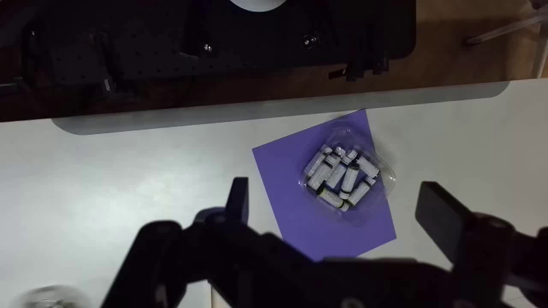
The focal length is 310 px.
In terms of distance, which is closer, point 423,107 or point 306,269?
point 306,269

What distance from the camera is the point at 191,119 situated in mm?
620

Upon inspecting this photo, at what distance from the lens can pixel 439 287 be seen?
0.082 m

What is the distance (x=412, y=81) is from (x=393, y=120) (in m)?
1.117

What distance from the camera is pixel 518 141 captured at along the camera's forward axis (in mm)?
785

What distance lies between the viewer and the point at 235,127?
627mm

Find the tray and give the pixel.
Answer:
[217,300]

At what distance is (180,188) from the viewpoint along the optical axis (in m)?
0.625

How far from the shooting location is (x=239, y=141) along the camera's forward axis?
0.633 metres

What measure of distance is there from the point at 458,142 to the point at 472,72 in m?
1.258

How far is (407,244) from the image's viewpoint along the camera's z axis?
76.6 centimetres

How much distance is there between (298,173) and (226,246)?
57.4cm

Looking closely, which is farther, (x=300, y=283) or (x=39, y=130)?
(x=39, y=130)

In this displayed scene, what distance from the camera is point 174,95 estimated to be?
138.9 cm

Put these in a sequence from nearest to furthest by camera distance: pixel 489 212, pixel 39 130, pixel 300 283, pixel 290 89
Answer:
pixel 300 283
pixel 39 130
pixel 489 212
pixel 290 89

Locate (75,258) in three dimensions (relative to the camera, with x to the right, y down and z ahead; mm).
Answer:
(-385, 199, 606)

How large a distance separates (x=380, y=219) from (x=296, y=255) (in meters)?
0.699

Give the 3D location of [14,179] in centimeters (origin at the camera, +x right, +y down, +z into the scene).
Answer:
(-46.7, 4.2, 56.2)
